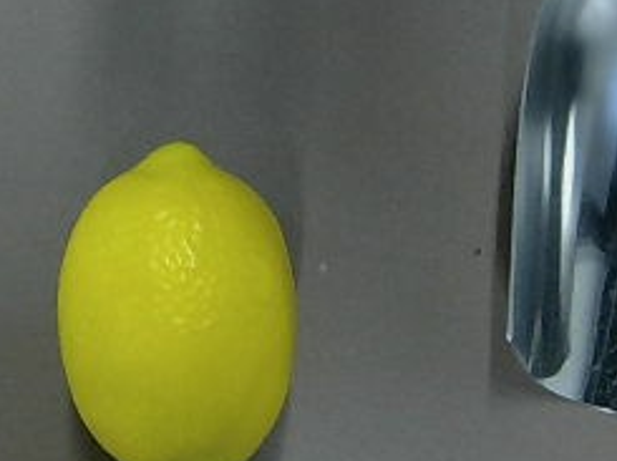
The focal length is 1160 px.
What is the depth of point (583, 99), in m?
0.324
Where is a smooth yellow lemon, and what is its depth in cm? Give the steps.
Pixel: (175, 298)
Edge pixels: (59, 322), (295, 322)
Span in pixels = 295 − 59 = 236 px
Physical span ≈ 6.2 cm
Distance = focal length × physical span / span in pixels = 1160 × 6.2 / 236 = 30.5 cm
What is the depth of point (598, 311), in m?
0.325
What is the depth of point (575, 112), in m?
0.325
